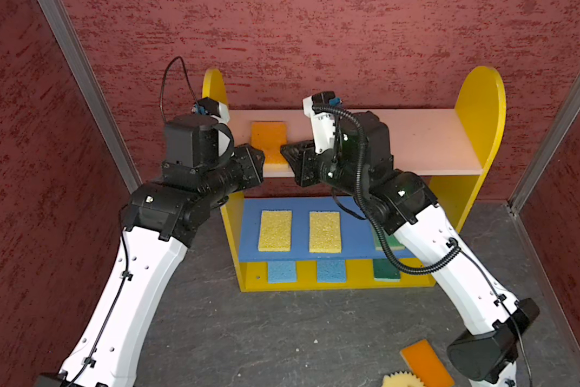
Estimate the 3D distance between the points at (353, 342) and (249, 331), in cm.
25.3
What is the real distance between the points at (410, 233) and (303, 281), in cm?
53.5
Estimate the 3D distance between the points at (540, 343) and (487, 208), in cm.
45.7
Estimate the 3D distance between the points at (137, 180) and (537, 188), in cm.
121.5
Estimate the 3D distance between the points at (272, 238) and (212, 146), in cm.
44.8
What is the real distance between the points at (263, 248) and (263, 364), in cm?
26.9
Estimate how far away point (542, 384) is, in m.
0.88
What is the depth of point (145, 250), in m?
0.45
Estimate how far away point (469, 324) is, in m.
0.55
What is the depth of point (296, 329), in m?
0.96
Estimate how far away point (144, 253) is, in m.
0.45
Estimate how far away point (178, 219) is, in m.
0.46
